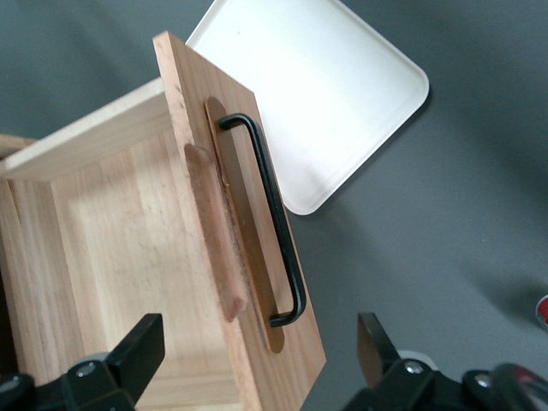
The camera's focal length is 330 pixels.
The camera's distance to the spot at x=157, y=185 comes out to 14.4 in.
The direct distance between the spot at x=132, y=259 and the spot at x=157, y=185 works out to 3.7 in.
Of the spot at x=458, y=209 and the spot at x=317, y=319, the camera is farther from the spot at x=317, y=319.
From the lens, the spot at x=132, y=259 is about 15.1 in away.
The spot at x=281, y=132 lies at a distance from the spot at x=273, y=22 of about 7.0 in.
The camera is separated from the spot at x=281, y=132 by 20.8 in.
